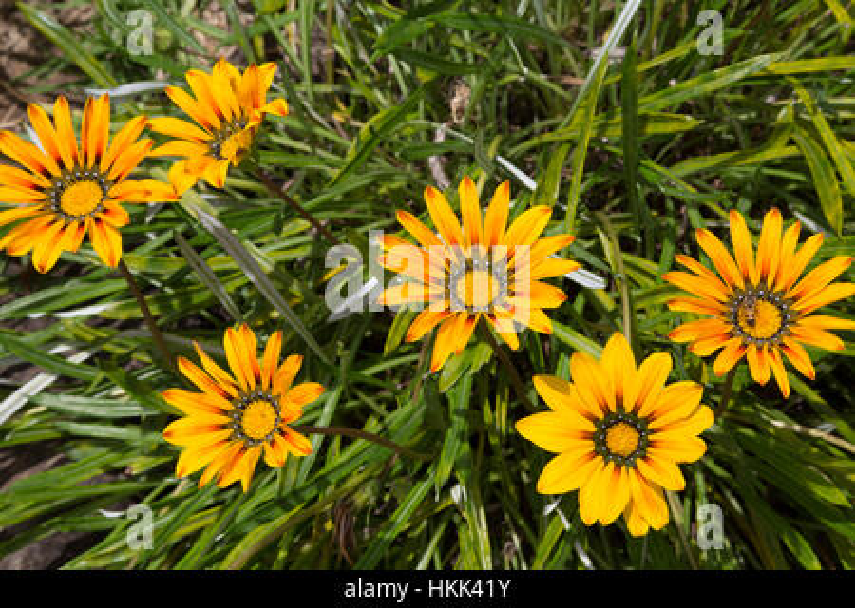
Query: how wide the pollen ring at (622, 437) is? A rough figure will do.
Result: 0.02 meters
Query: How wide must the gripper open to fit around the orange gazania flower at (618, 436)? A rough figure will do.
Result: 0.07 meters
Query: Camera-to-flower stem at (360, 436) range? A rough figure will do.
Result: 0.41 meters
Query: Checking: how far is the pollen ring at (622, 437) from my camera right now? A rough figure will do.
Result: 0.37 meters
